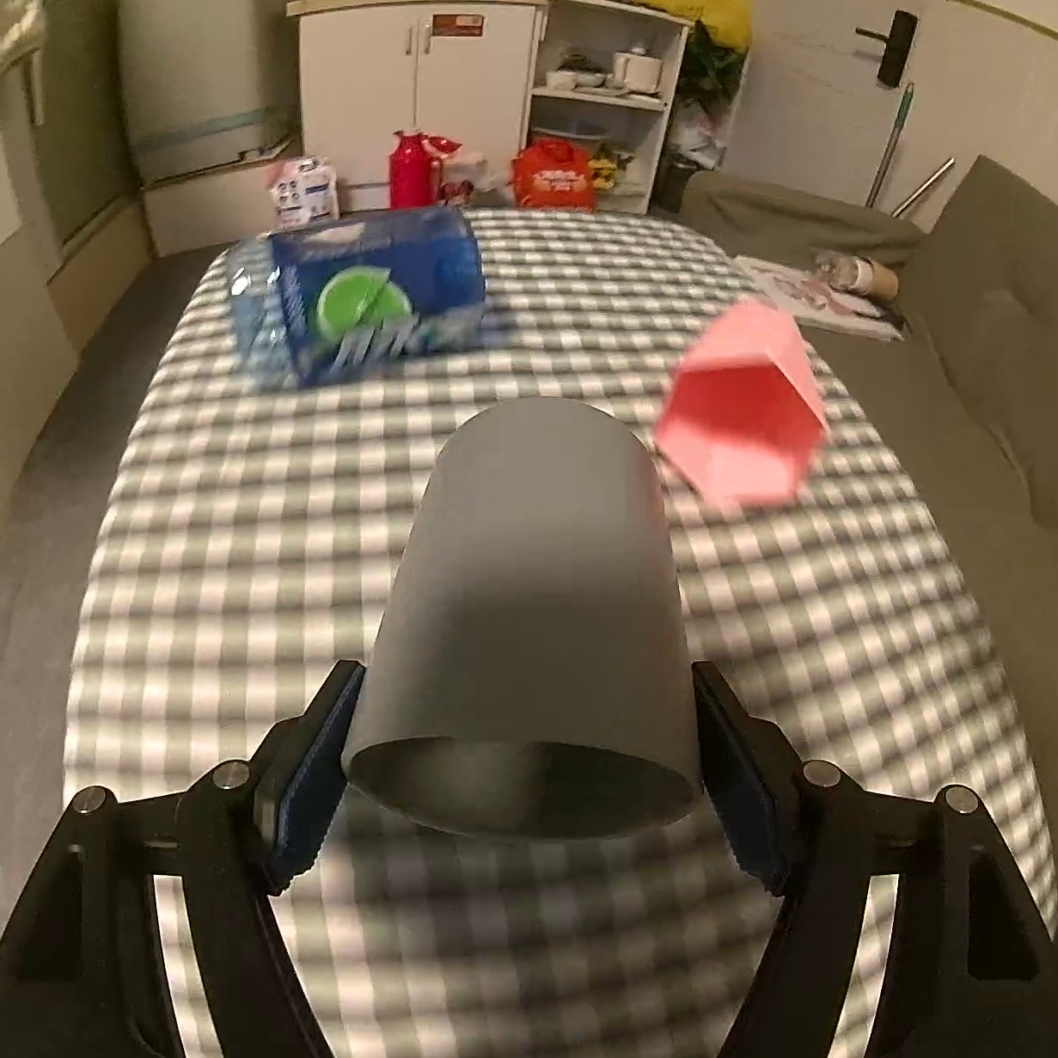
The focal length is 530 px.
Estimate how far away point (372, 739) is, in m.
0.077
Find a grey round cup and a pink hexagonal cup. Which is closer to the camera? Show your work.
Grey round cup: at (527, 694), depth ≈ 7.5 cm
Pink hexagonal cup: at (742, 423), depth ≈ 19.2 cm
Compare the depths: 7.5 < 19.2
Answer: grey round cup
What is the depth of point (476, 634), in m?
0.084
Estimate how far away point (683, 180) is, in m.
1.662
